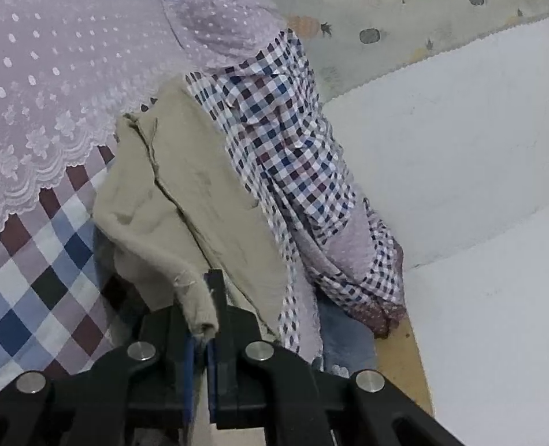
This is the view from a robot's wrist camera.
Q: Give a pixel on the rolled checked quilt, and its distance along the optical axis in m.
A: (295, 158), 1.06 metres
Q: Point to the white wall, then give the depth in m.
A: (463, 158), 1.62 metres
Q: camera to the spot at pixel (386, 218) distance pls
Report lengths in m. Digits only.
A: 1.79
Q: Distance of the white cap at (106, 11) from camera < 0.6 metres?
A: Not in this picture
Q: How far does the camera sit from the spot at pixel (33, 100) (m)? Digits only.
A: 0.23
Q: Which lies at a shorter distance from the camera: the spot at pixel (295, 62) or the checked bedspread at (18, 320)?
A: checked bedspread at (18, 320)
